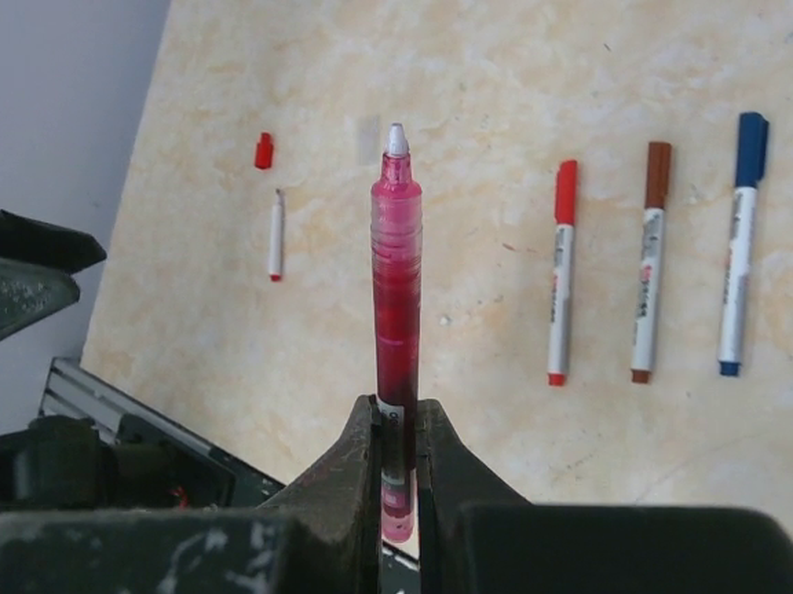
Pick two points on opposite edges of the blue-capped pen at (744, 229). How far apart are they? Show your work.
Real size ≈ 14.0 cm
Edge pixels: (731, 376), (755, 113)
Size in the image = sqrt((755 - 731)^2 + (376 - 113)^2) = 264 px
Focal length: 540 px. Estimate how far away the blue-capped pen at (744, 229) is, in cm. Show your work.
Distance from the camera = focal length * real size / size in the image = 540 * 14.0 / 264 = 28.6 cm
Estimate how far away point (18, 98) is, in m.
0.620
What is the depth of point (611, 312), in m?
0.319
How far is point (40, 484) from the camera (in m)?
0.407
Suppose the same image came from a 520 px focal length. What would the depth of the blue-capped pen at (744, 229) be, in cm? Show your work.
Distance from the camera = focal length * real size / size in the image = 520 * 14.0 / 264 = 27.6 cm
